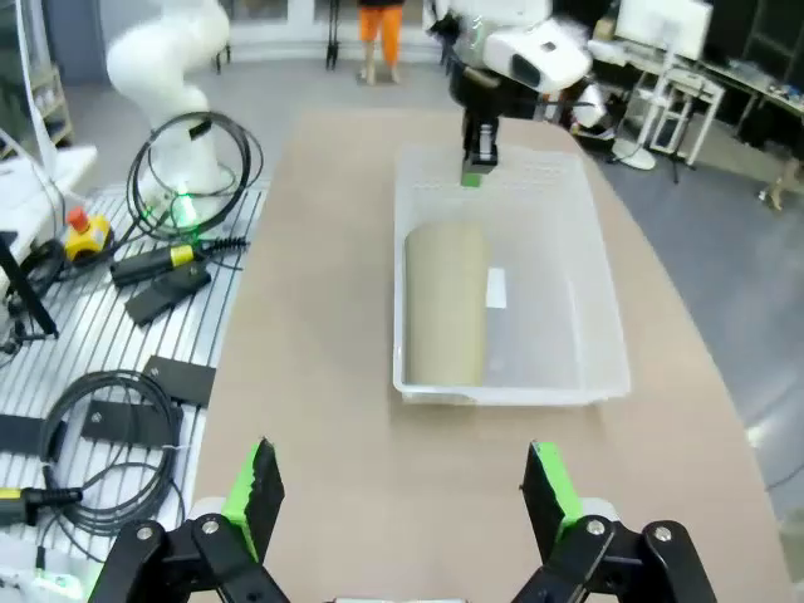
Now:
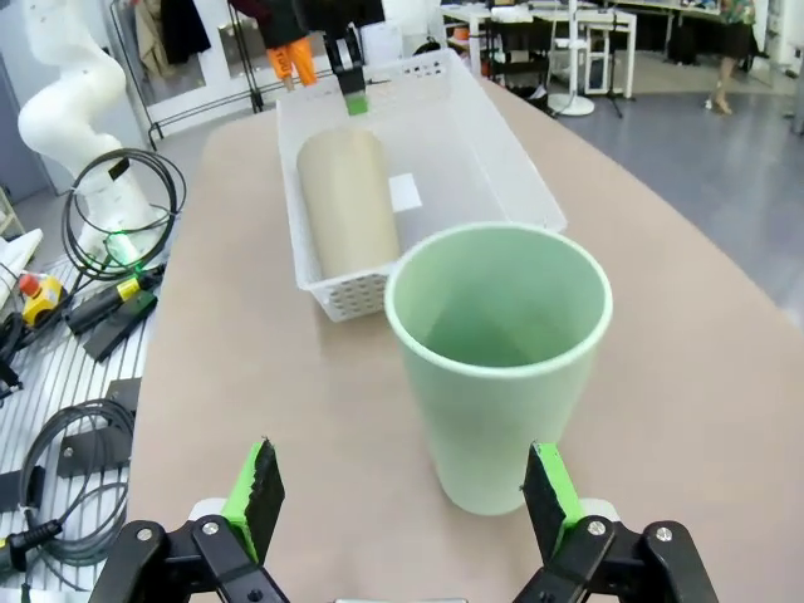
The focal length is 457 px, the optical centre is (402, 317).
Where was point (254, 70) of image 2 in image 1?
[339, 22]
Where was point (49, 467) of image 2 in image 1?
[72, 424]
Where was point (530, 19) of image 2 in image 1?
[623, 63]
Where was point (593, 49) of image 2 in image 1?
[671, 108]
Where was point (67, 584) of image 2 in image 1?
[78, 548]
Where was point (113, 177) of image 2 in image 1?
[192, 137]
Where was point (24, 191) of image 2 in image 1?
[77, 76]
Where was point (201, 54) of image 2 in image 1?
out of view
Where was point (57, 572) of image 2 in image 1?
[68, 533]
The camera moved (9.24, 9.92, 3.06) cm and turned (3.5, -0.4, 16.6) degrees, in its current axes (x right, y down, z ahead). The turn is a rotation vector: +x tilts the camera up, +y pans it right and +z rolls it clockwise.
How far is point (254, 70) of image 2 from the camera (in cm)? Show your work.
Match in image 1: (339, 22)
Lens distortion: too large to triangulate
Depth by eye ~ 340.8 cm
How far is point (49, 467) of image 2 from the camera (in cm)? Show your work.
Match in image 1: (72, 424)
Lens distortion: too large to triangulate
Depth by eye ~ 47.1 cm
